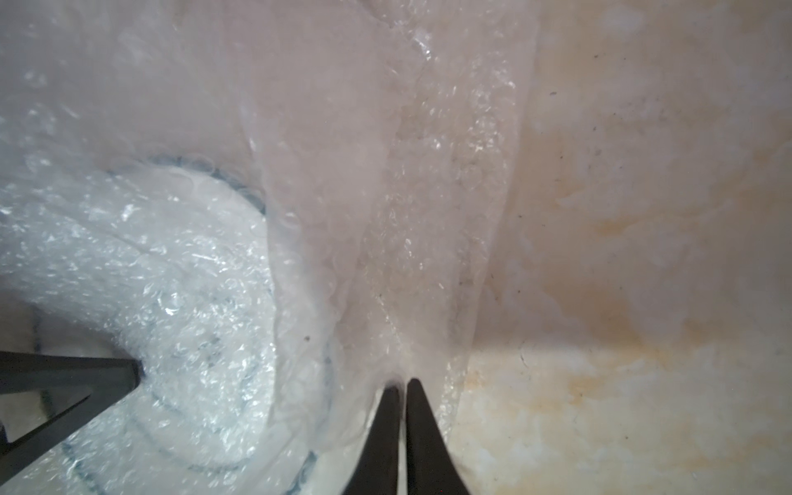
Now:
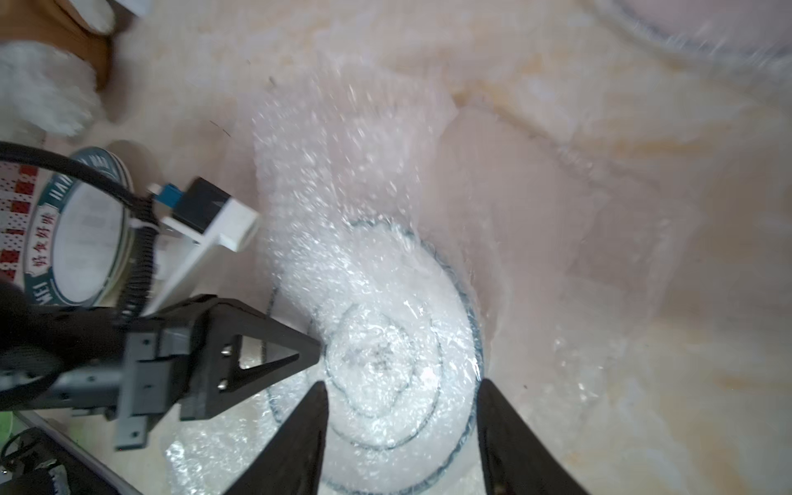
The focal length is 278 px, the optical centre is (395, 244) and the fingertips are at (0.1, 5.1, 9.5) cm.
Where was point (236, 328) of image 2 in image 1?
out of view
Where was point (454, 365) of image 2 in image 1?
[288, 312]
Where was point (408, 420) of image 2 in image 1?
[264, 415]
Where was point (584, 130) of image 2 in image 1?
out of view
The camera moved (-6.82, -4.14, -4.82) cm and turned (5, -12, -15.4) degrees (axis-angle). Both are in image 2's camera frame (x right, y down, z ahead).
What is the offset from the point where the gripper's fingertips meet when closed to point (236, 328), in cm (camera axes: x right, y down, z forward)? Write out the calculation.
Same point in image 1: out of view, so can't triangulate
Depth ≈ 18.8 cm
Right of the camera ≈ -10.8 cm
Down from the camera ≈ 5.3 cm
From the fingertips = (right, down, depth) − fingertips = (-10.8, 5.3, 18.8) − (0.1, 5.1, 9.5) = (-10.9, 0.2, 9.3) cm
Between the fingers? no
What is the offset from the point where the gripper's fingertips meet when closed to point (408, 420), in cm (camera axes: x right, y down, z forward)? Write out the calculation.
Same point in image 1: (264, 415)
Lens distortion: small
With the camera's turn undone = (264, 415) rotated by (-5, 12, 15.4) degrees = (283, 400)
Disparity in x = 283 − 408 = -125 px
Pixels from centre = 283 − 395 = -112 px
Depth = (focal length × move right − pixels from centre × move ahead) / disparity = (278 × (-6.82) − (-112) × (-4.82)) / (-125) = (-1895.96 − 539.84) / (-125) = -2435.8 / (-125) = 19.5 cm
Right of the camera ≈ 0.9 cm
Down from the camera ≈ 11.5 cm
From the fingertips = (right, down, depth) − fingertips = (0.9, 11.5, 19.5) − (0.1, 5.1, 9.5) = (0.8, 6.4, 10.0) cm
Between the fingers? no
